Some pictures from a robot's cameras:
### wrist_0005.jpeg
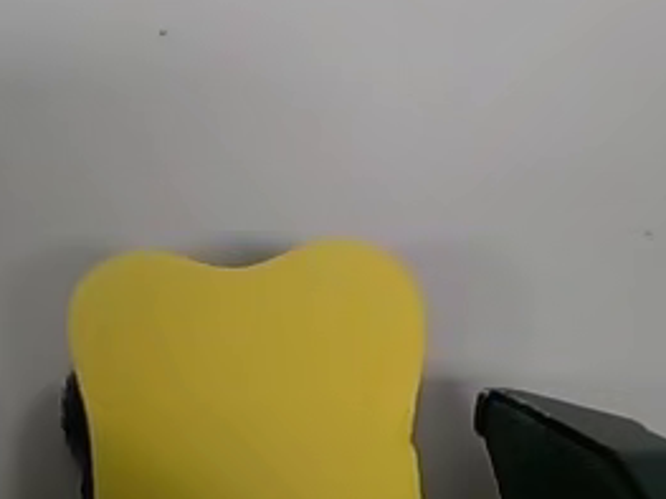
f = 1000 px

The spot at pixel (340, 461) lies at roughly 10 centimeters from the camera.
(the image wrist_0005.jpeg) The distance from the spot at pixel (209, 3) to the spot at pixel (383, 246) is 4 centimeters.
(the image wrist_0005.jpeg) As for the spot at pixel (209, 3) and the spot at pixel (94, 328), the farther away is the spot at pixel (209, 3).
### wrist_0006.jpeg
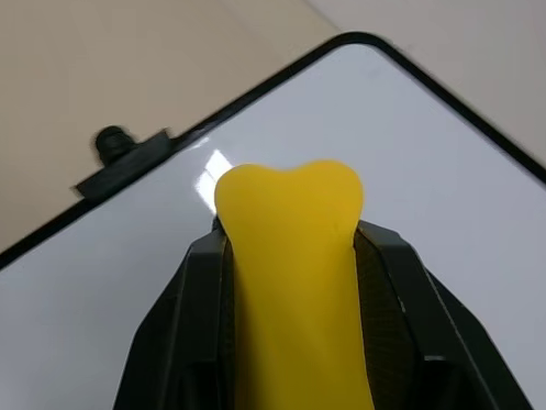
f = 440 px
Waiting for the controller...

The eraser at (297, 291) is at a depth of 9 centimeters.
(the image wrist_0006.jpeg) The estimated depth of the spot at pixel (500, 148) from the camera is 13 centimeters.
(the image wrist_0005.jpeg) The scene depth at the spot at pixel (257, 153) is 12 centimeters.
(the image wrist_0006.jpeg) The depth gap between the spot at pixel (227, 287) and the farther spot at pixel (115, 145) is 5 centimeters.
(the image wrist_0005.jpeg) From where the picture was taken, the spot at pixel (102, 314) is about 10 centimeters away.
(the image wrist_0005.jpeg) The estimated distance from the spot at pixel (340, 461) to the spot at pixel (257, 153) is 4 centimeters.
